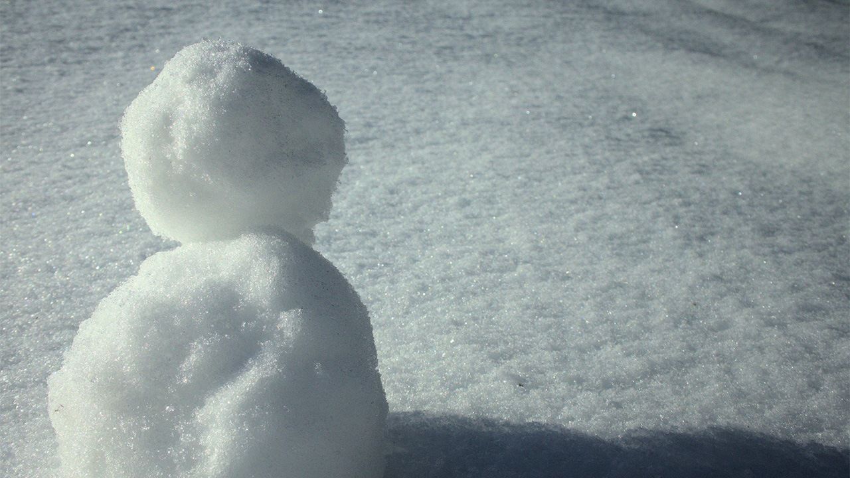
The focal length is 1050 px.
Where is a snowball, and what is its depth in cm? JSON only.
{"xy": [224, 372], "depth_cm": 37.8}
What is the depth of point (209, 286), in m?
0.393
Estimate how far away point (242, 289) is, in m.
0.393
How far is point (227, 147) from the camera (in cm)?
40.9
